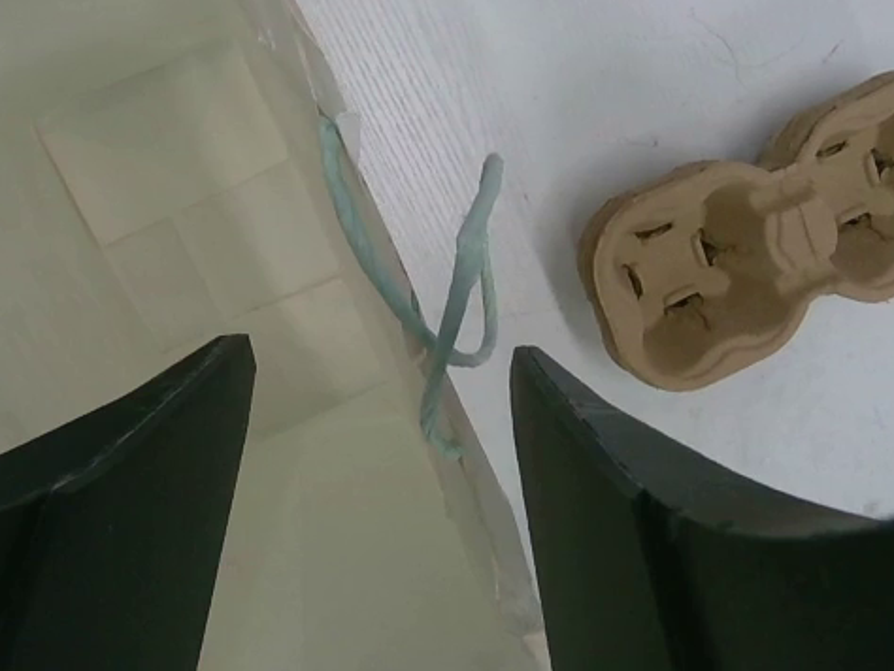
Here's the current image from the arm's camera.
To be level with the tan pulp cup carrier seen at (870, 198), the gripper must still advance 0.21 m.
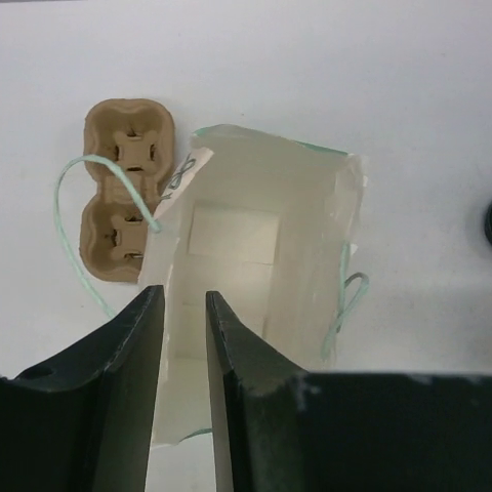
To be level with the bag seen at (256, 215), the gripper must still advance 0.28 m.
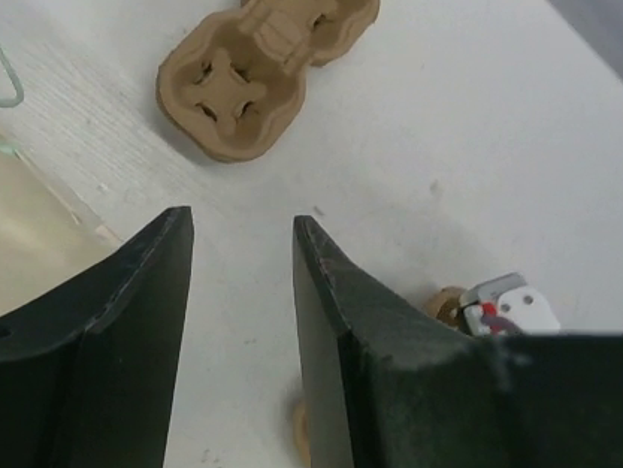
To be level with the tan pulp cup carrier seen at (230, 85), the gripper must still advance 0.28 m.
